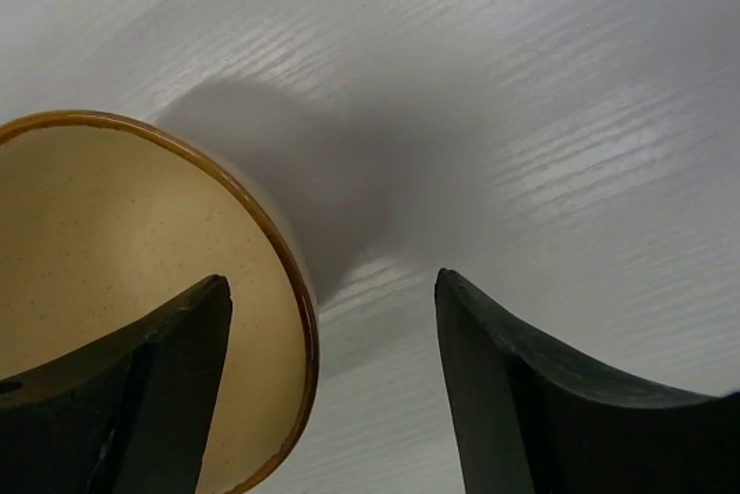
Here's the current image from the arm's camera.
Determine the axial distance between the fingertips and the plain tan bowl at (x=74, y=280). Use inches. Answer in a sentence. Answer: Ignoring sideways offset, the plain tan bowl at (x=74, y=280) is ahead of the fingertips along the gripper's axis by 0.7 inches.
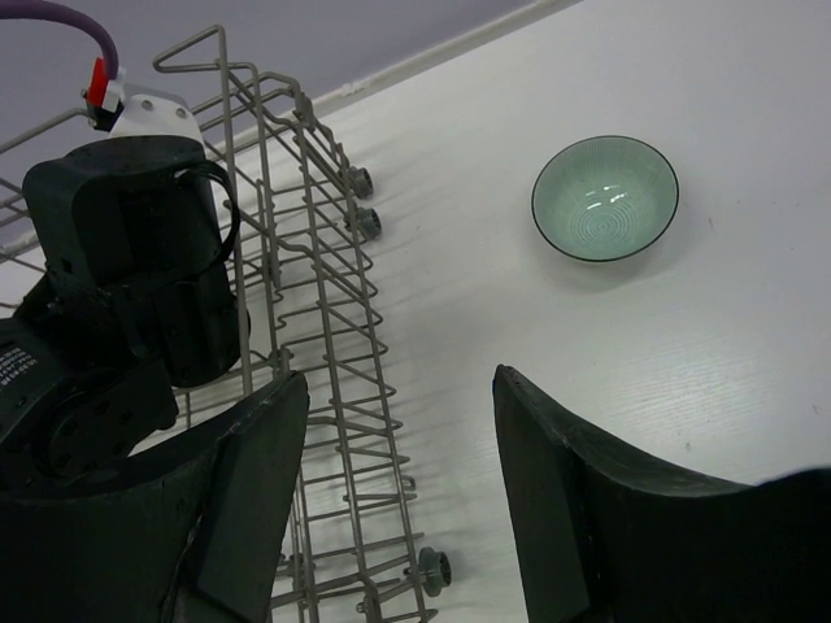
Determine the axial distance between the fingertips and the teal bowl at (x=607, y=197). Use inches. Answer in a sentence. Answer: Ignoring sideways offset, the teal bowl at (x=607, y=197) is ahead of the fingertips along the gripper's axis by 11.4 inches.
